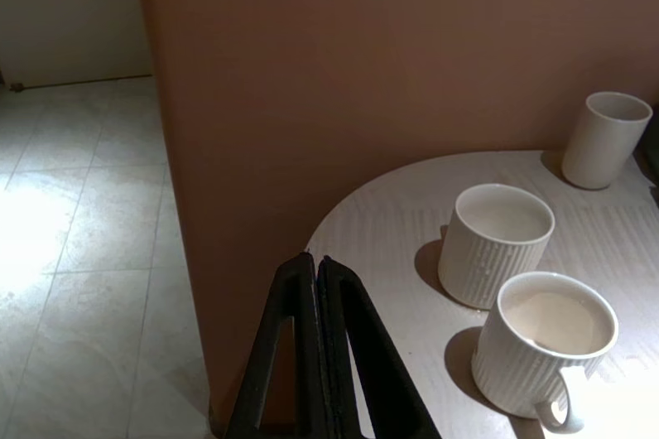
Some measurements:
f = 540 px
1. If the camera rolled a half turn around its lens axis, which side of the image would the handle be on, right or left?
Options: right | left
left
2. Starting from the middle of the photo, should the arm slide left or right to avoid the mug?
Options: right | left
left
